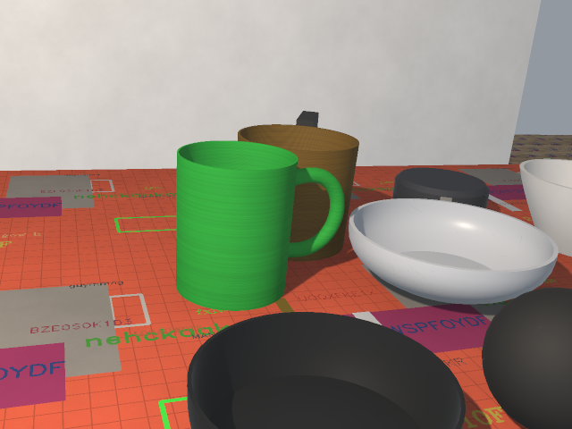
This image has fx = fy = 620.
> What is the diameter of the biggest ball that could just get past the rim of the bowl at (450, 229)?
About 13.2 centimeters
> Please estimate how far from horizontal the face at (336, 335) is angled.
About 84 degrees
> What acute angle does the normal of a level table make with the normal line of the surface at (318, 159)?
About 88 degrees
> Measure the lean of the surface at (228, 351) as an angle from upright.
About 6 degrees
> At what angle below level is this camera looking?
About 19 degrees
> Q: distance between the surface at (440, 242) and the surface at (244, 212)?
About 19.2 centimeters
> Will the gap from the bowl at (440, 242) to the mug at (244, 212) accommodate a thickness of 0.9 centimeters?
No
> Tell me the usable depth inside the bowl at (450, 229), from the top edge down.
About 3.3 centimeters
